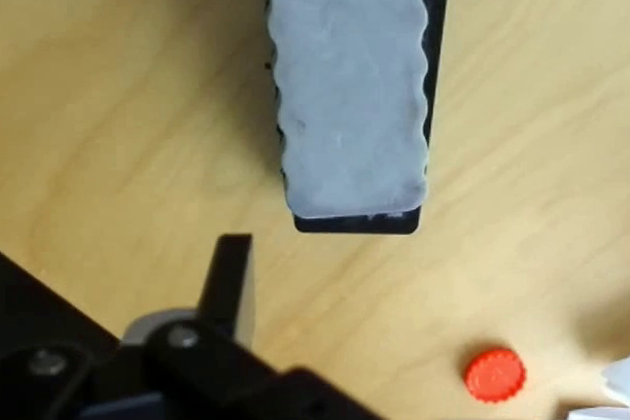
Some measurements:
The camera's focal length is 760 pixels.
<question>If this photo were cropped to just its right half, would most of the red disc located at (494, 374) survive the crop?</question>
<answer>Yes</answer>
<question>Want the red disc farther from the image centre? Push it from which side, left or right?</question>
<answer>Left</answer>
